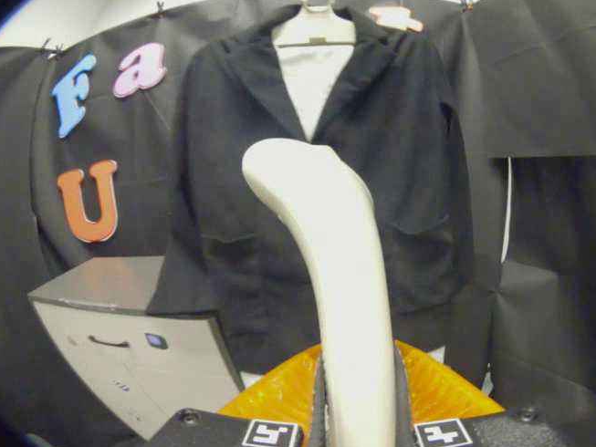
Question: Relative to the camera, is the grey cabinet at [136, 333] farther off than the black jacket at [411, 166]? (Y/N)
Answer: Y

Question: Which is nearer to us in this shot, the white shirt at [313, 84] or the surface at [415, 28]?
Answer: the white shirt at [313, 84]

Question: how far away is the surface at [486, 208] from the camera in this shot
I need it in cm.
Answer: 81.6 centimetres

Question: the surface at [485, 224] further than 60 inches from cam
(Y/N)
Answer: N

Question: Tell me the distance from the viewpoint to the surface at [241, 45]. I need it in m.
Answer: 0.357 metres

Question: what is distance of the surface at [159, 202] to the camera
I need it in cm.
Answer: 82.9 centimetres

